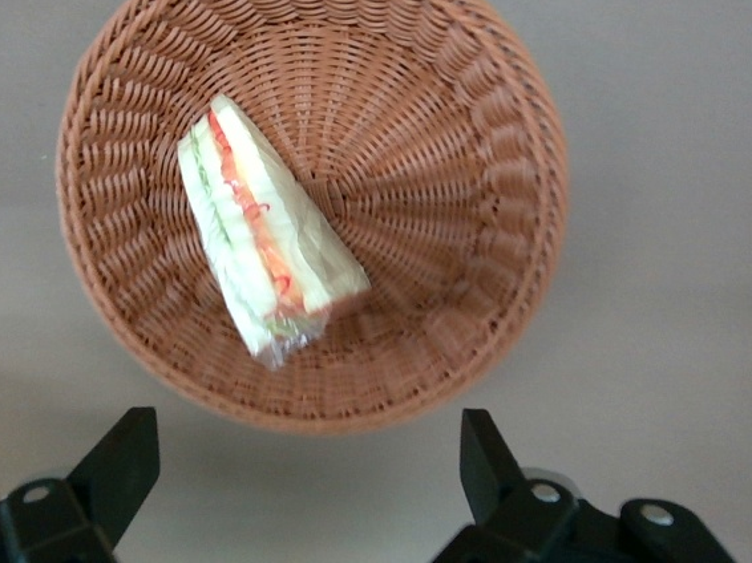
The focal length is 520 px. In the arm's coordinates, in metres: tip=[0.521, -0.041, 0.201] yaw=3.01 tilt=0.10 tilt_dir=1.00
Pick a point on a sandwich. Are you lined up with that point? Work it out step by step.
Sandwich: at (266, 239)
Going straight down, the gripper lands at: (330, 327)
Error right in the image: about -0.033 m
Error up in the image: about 0.034 m
Image right, in the arm's axes = (cos(yaw), sin(yaw)) = (cos(3.01), sin(3.01)) = (-0.991, 0.131)
Image up, in the arm's axes = (-sin(yaw), cos(yaw)) = (-0.131, -0.991)
Move = error right * image right + error up * image up = -0.033 * (-0.991, 0.131) + 0.034 * (-0.131, -0.991) = (0.028, -0.038) m
Target = tip + move = (0.521, -0.041) + (0.028, -0.038) = (0.549, -0.079) m
Distance to move = sqrt(0.028^2 + (-0.038)^2) = 0.047 m
Lined up (within 0.02 m)? 0.047 >= 0.02, so no
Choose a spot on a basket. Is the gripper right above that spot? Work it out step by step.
Basket: at (455, 125)
Going straight down, the gripper lands at: (330, 327)
Error right in the image: about 0.069 m
Error up in the image: about 0.086 m
Image right, in the arm's axes = (cos(yaw), sin(yaw)) = (cos(3.01), sin(3.01)) = (-0.991, 0.131)
Image up, in the arm's axes = (-sin(yaw), cos(yaw)) = (-0.131, -0.991)
Move = error right * image right + error up * image up = 0.069 * (-0.991, 0.131) + 0.086 * (-0.131, -0.991) = (-0.080, -0.076) m
Target = tip + move = (0.521, -0.041) + (-0.080, -0.076) = (0.441, -0.117) m
Distance to move = sqrt((-0.080)^2 + (-0.076)^2) = 0.110 m
Lined up (within 0.02 m)? 0.110 >= 0.02, so no
